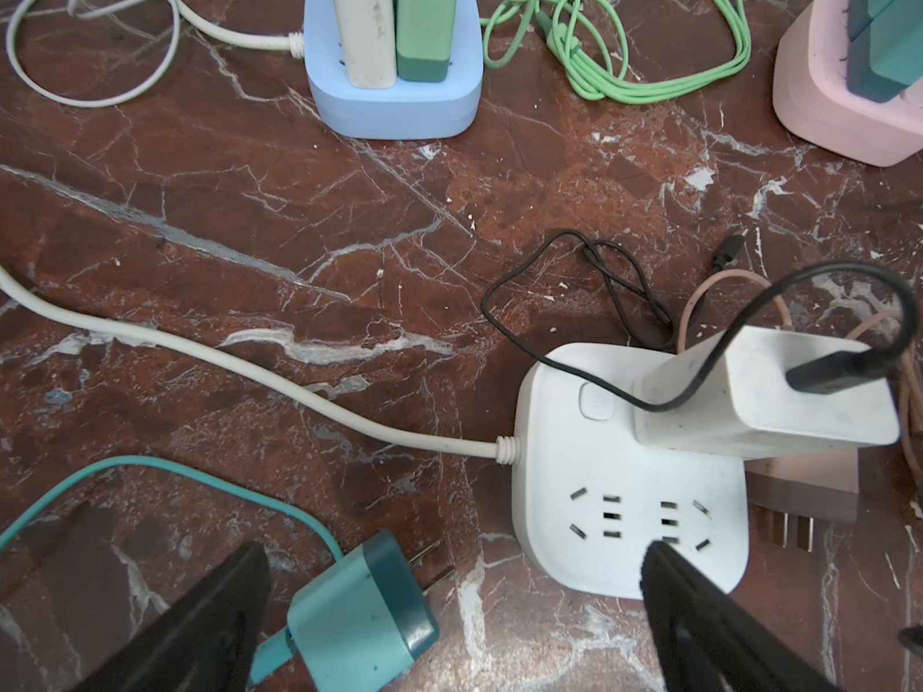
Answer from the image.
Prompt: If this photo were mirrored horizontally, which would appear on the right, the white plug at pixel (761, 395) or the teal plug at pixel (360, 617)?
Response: the teal plug

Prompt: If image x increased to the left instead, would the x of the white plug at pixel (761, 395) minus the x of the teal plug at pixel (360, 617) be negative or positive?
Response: negative

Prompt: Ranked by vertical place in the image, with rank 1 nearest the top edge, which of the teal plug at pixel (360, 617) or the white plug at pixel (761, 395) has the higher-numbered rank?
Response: the teal plug

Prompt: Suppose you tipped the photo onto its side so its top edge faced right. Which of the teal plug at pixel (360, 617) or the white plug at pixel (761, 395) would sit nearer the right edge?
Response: the white plug

